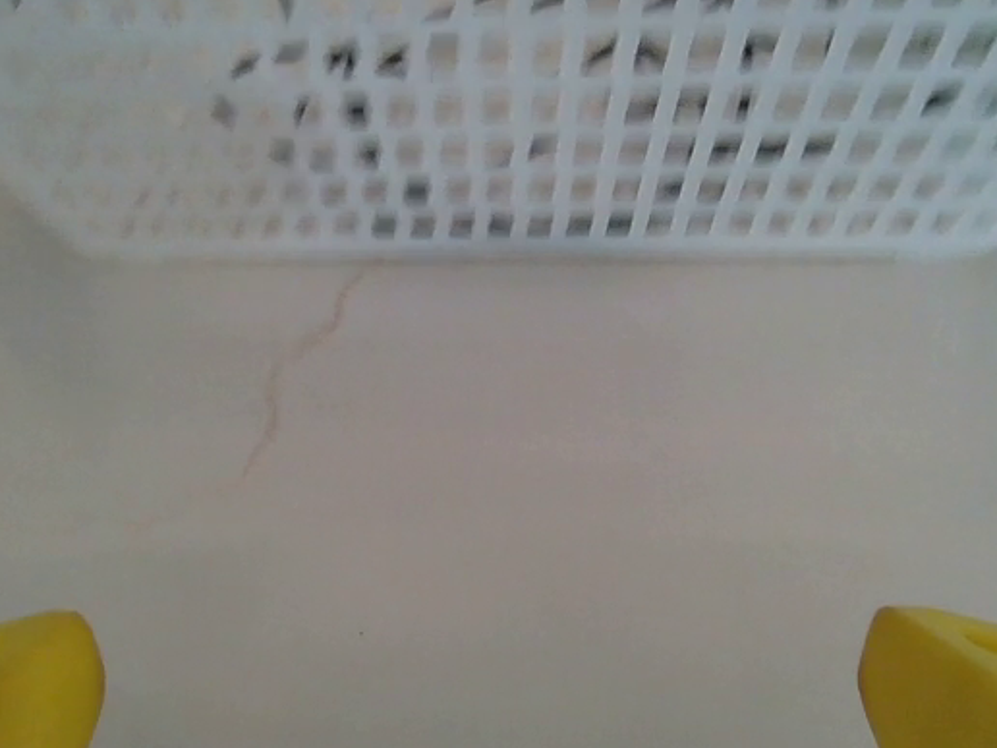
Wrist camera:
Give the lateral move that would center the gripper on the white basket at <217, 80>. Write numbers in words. Left by five centimetres
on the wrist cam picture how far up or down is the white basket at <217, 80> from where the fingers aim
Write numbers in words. Up by six centimetres
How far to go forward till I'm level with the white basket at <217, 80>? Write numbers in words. Ten centimetres
